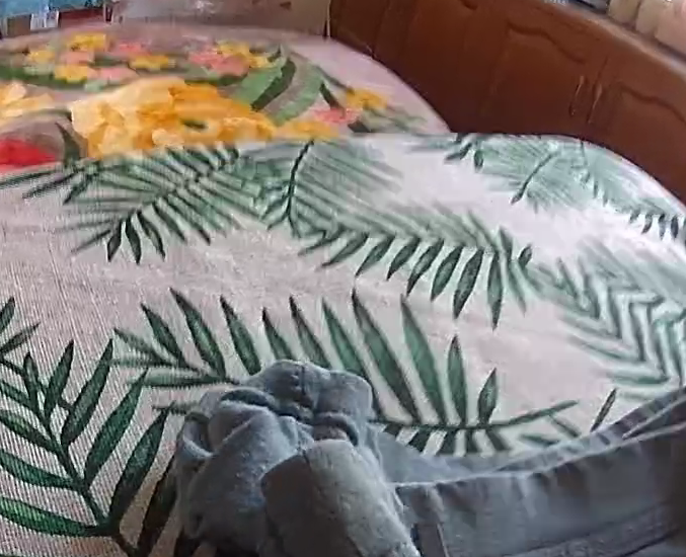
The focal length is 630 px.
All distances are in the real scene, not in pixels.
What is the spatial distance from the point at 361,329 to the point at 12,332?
0.109m

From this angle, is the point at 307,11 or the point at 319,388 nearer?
the point at 319,388

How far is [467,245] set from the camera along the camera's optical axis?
257mm

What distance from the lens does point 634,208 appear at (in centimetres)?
34.2

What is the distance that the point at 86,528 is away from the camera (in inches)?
4.98

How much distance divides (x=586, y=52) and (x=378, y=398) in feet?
4.586

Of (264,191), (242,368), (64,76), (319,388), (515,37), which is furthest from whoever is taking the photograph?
(515,37)

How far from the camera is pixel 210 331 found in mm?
185

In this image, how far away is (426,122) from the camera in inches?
42.74

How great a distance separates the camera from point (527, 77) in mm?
1480

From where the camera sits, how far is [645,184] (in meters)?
0.378

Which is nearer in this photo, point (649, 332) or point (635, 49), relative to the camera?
point (649, 332)

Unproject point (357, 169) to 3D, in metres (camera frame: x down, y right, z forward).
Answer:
(-0.050, 0.006, 0.286)

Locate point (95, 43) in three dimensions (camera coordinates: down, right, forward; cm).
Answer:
(-45.8, -45.4, 105.7)

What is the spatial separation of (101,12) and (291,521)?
183.3 centimetres

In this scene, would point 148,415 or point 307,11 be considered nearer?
point 148,415

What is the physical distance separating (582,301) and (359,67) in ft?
3.578

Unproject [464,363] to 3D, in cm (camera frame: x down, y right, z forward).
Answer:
(2.7, 3.9, 20.0)

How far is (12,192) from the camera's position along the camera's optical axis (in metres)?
0.221

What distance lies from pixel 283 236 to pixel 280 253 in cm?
1.1

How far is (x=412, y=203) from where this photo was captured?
0.273 metres

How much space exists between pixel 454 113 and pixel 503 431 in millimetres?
1648

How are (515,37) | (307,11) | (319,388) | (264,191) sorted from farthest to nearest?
(307,11), (515,37), (264,191), (319,388)
